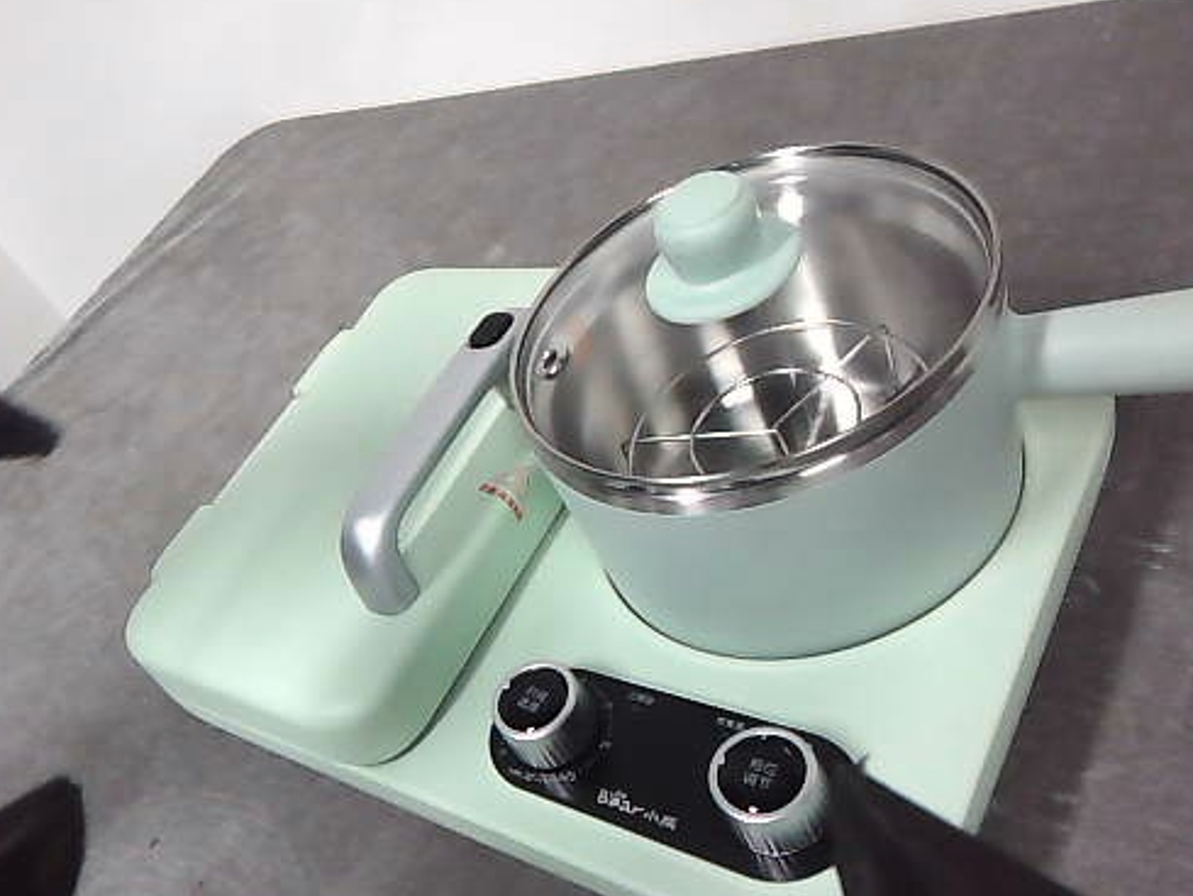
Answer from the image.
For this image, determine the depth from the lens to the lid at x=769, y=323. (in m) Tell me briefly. The depth of the lid at x=769, y=323 is 0.355 meters.
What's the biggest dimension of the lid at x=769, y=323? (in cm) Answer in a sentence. From one end to the other, the lid at x=769, y=323 is roughly 15.4 centimeters.
